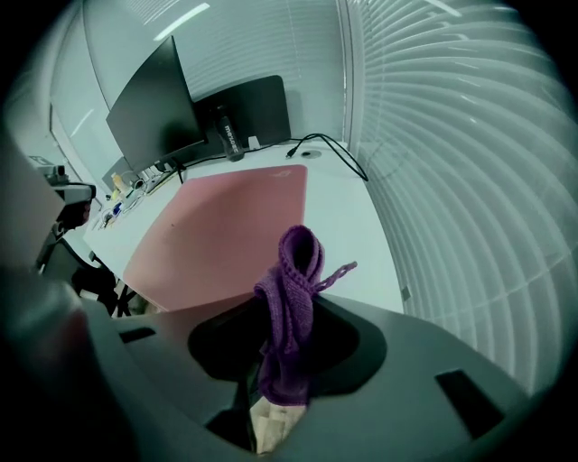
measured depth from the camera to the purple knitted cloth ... 7.8cm
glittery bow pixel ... no glittery bow in view
